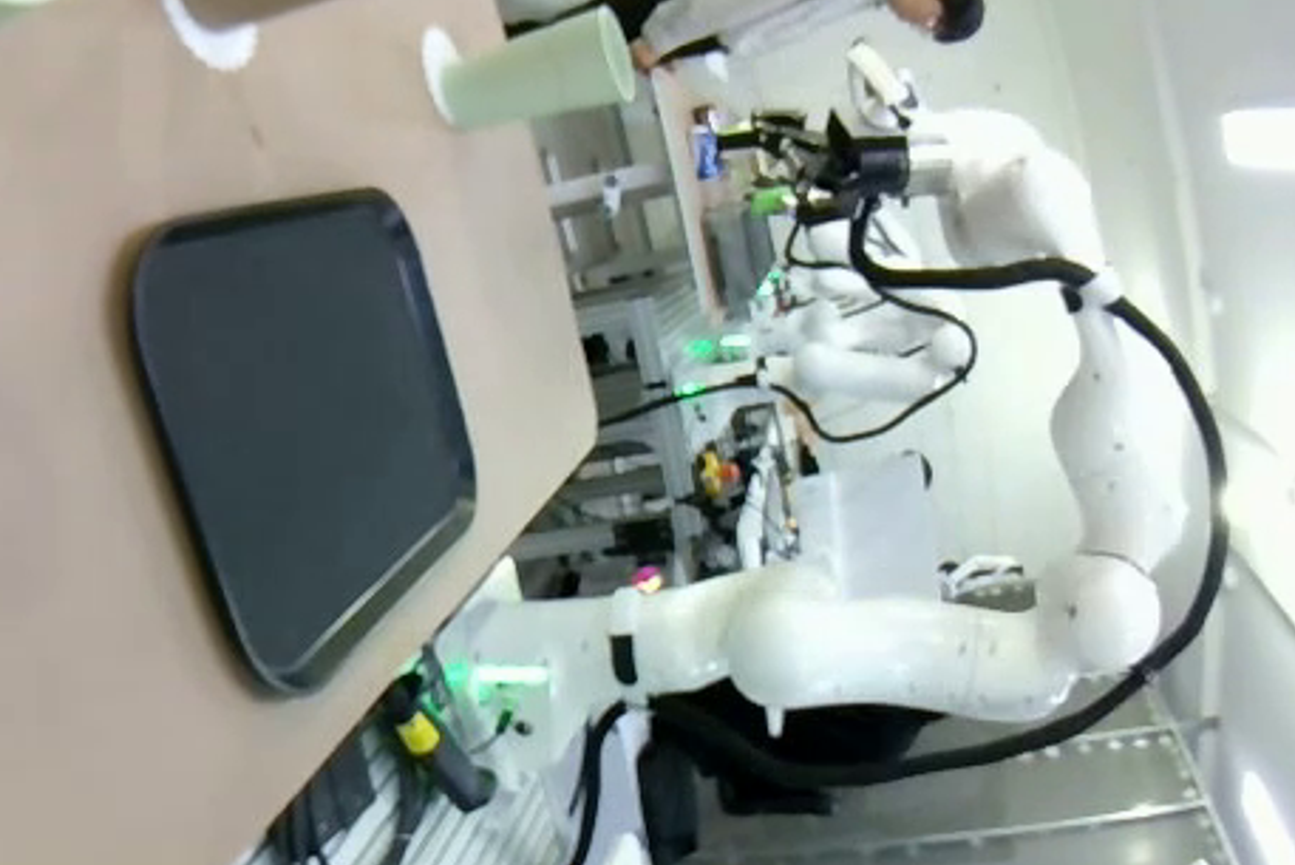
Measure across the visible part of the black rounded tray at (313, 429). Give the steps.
True size: about 26.5 cm
Opposite edges: (249, 207), (366, 637)
Apparent size = sqrt((366 - 249)^2 + (637 - 207)^2) = 446 px
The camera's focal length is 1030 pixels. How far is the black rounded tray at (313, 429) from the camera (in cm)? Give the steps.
Depth = focal length * true size / apparent size = 1030 * 26.5 / 446 = 61.2 cm
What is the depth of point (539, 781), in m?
1.26
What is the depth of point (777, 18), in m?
2.05
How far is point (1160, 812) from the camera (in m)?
3.49
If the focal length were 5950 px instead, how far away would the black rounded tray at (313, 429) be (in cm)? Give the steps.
Depth = focal length * true size / apparent size = 5950 * 26.5 / 446 = 353.5 cm
